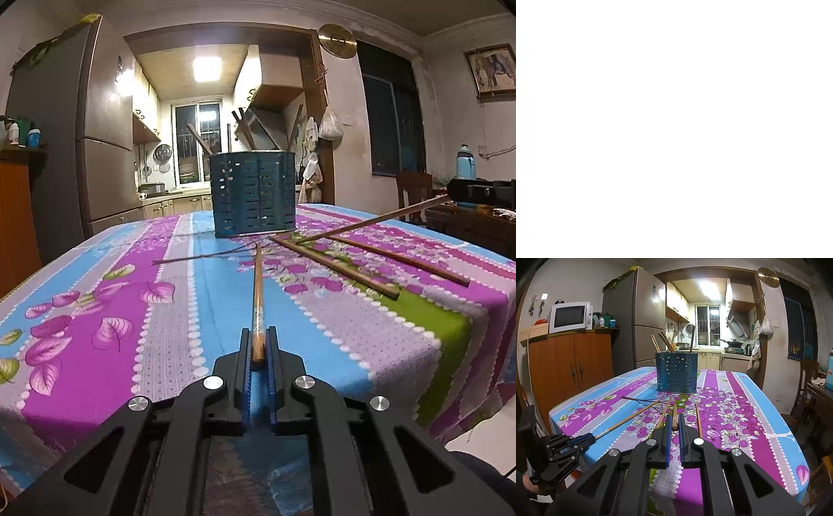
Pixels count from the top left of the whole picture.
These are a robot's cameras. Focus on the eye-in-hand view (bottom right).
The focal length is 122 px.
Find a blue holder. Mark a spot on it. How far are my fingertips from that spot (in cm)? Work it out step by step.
Where the fingertips would meet: pixel (675, 422), depth ≈ 12.9 cm
Blue holder: pixel (677, 373), depth ≈ 40.0 cm
Ahead = object depth - fingertip depth = 40.0 - 12.9 = 27.1 cm
Right of the fingertips ≈ 0.6 cm
Down from the fingertips ≈ -8.9 cm
Straight-line distance = √(ahead² + right² + down²) = √(27.1² + 0.6² + (-8.9)²) = 28.5 cm
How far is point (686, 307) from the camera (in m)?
2.858
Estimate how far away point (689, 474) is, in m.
0.143
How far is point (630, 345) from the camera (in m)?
1.029
